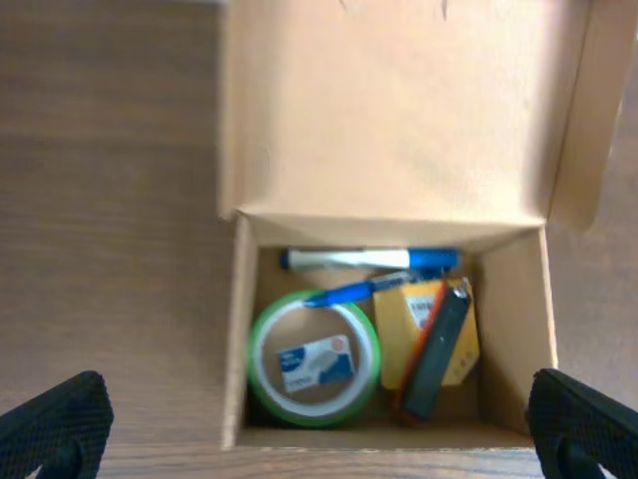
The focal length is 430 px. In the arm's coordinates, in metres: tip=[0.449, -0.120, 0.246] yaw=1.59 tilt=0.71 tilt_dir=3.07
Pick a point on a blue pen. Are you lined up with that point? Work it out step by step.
Blue pen: pixel (358, 292)
Where the gripper would land, going straight down: (298, 363)
Error right in the picture ≈ 0.041 m
Error up in the picture ≈ 0.051 m
Picture right, in the arm's axes = (cos(yaw), sin(yaw)) = (cos(1.59), sin(1.59)) = (-0.019, 1.000)
Picture up, in the arm's axes = (-sin(yaw), cos(yaw)) = (-1.000, -0.019)
Move = error right · picture right + error up · picture up = 0.041 · (-0.019, 1.000) + 0.051 · (-1.000, -0.019) = (-0.052, 0.040) m
Goal = tip + move = (0.449, -0.120) + (-0.052, 0.040) = (0.397, -0.080) m
Length of the move = √((-0.052)² + 0.040²) = 0.066 m
Lined up (within 0.02 m)? 0.066 ≥ 0.02, so no
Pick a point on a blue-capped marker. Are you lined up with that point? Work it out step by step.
Blue-capped marker: pixel (406, 258)
Where the gripper would land, going straight down: (298, 363)
Error right in the picture ≈ 0.082 m
Error up in the picture ≈ 0.080 m
Picture right, in the arm's axes = (cos(yaw), sin(yaw)) = (cos(1.59), sin(1.59)) = (-0.019, 1.000)
Picture up, in the arm's axes = (-sin(yaw), cos(yaw)) = (-1.000, -0.019)
Move = error right · picture right + error up · picture up = 0.082 · (-0.019, 1.000) + 0.080 · (-1.000, -0.019) = (-0.082, 0.080) m
Goal = tip + move = (0.449, -0.120) + (-0.082, 0.080) = (0.367, -0.040) m
Length of the move = √((-0.082)² + 0.080²) = 0.115 m
Lined up (within 0.02 m)? 0.115 ≥ 0.02, so no
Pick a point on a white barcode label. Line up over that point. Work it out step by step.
White barcode label: pixel (420, 304)
Where the gripper would land, going straight down: (298, 363)
Error right in the picture ≈ 0.095 m
Error up in the picture ≈ 0.046 m
Picture right, in the arm's axes = (cos(yaw), sin(yaw)) = (cos(1.59), sin(1.59)) = (-0.019, 1.000)
Picture up, in the arm's axes = (-sin(yaw), cos(yaw)) = (-1.000, -0.019)
Move = error right · picture right + error up · picture up = 0.095 · (-0.019, 1.000) + 0.046 · (-1.000, -0.019) = (-0.048, 0.094) m
Goal = tip + move = (0.449, -0.120) + (-0.048, 0.094) = (0.401, -0.026) m
Length of the move = √((-0.048)² + 0.094²) = 0.106 m
Lined up already (within 0.02 m)? 0.106 ≥ 0.02, so no
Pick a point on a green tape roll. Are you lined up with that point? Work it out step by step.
Green tape roll: pixel (322, 414)
Where the gripper would land, going straight down: (298, 363)
Error right in the picture ≈ 0.016 m
Error up in the picture ≈ -0.031 m
Picture right, in the arm's axes = (cos(yaw), sin(yaw)) = (cos(1.59), sin(1.59)) = (-0.019, 1.000)
Picture up, in the arm's axes = (-sin(yaw), cos(yaw)) = (-1.000, -0.019)
Move = error right · picture right + error up · picture up = 0.016 · (-0.019, 1.000) + (-0.031) · (-1.000, -0.019) = (0.031, 0.017) m
Goal = tip + move = (0.449, -0.120) + (0.031, 0.017) = (0.480, -0.103) m
Length of the move = √(0.031² + 0.017²) = 0.035 m
Lined up (within 0.02 m)? 0.035 ≥ 0.02, so no
